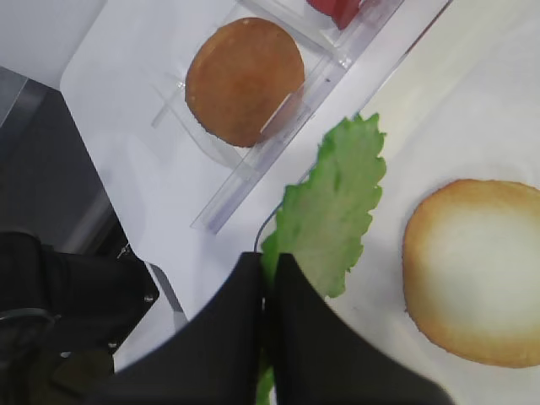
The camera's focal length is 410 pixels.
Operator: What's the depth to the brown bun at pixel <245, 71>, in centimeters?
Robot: It's 29.7 centimeters away.
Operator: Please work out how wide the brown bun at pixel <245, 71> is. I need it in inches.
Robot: 2.9 inches, roughly.
